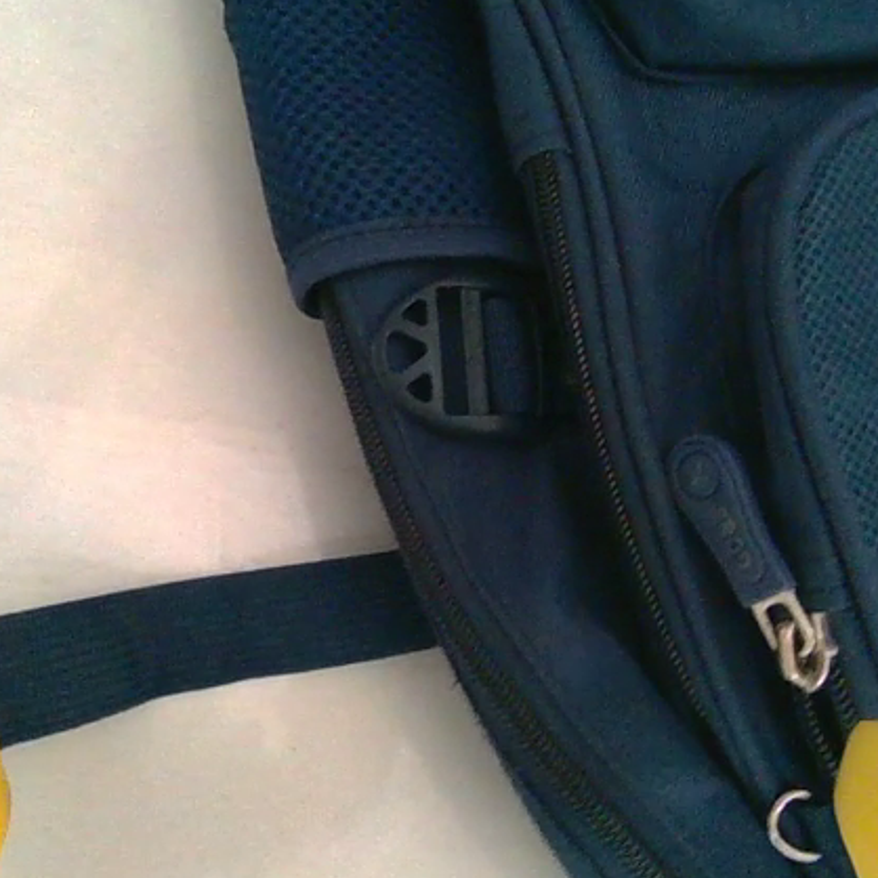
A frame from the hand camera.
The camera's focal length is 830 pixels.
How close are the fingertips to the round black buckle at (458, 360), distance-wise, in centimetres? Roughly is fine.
The separation between the fingertips and the round black buckle at (458, 360) measures 9 centimetres.
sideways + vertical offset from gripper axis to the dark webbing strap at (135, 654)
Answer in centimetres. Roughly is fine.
The alignment correction needed for the dark webbing strap at (135, 654) in the gripper's frame is 6 centimetres left and 4 centimetres down.
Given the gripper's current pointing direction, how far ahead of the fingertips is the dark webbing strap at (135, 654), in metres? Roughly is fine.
The fingertips would come level with the dark webbing strap at (135, 654) after a forward move of 0.07 metres.
